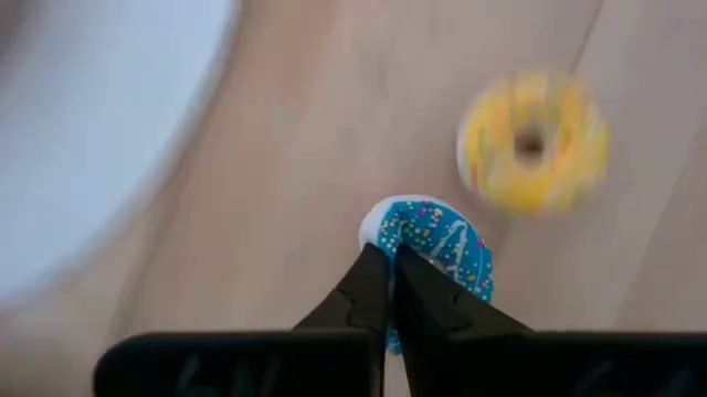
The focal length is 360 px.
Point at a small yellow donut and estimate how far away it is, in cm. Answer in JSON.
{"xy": [534, 131], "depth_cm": 12.0}
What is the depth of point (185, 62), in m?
0.150
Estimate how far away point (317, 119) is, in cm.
14.6
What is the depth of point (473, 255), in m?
0.117
